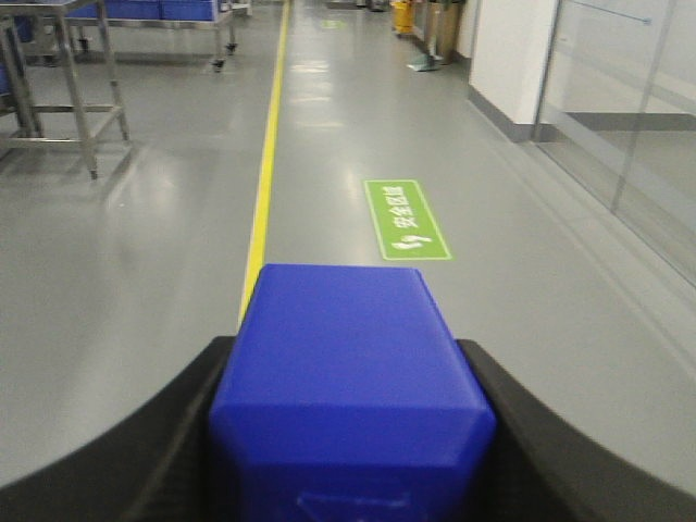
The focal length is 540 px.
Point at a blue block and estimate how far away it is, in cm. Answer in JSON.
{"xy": [351, 413], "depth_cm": 8.9}
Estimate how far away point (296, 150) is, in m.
2.998
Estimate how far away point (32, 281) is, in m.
1.832
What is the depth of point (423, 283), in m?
0.152
